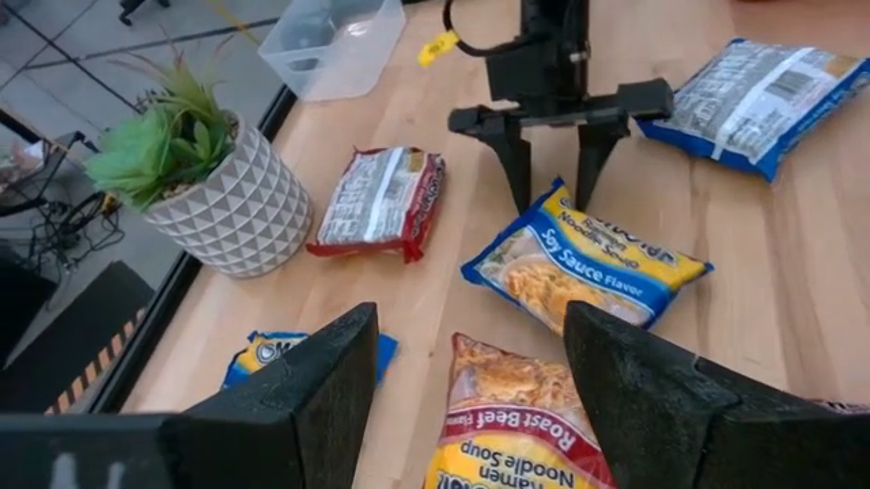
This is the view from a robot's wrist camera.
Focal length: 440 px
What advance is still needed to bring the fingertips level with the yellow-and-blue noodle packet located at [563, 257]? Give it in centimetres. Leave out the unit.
19.9

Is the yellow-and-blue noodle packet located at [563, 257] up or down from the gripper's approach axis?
down

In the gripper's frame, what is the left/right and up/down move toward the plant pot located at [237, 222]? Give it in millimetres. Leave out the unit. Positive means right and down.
[-192, 57]

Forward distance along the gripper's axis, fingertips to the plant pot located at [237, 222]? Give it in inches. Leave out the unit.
11.1

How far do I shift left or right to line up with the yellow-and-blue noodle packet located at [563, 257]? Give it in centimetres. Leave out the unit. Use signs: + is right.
7.9

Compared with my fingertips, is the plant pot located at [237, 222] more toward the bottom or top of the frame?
top

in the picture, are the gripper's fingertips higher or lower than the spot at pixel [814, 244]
lower

